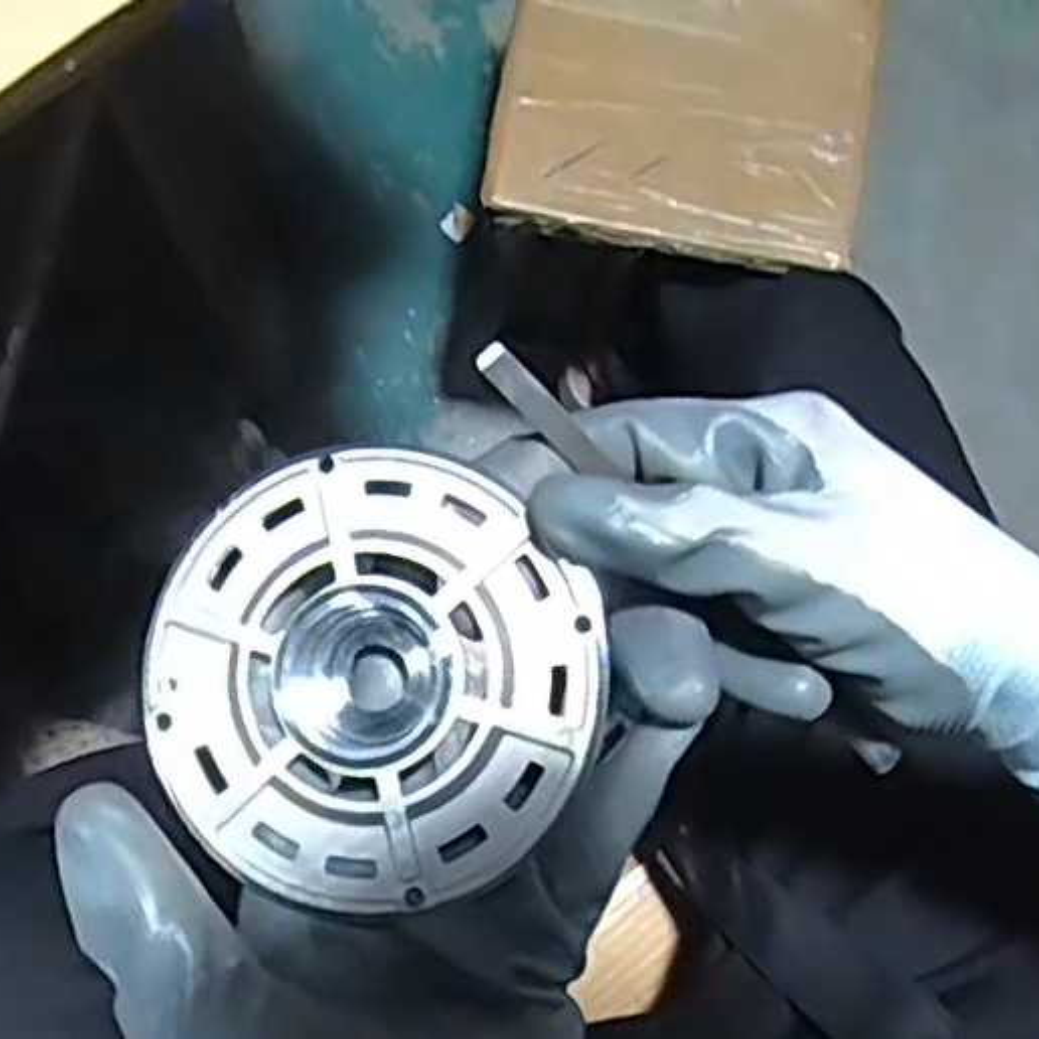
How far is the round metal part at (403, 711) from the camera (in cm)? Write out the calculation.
Endpoints: (141, 680), (607, 680)
Real size ~ 11.2 cm
Size in pixels = 607 - 141 = 466 px
Focal length ~ 1240 px
Depth = focal length * real size / size in pixels = 1240 * 11.2 / 466 = 29.8 cm
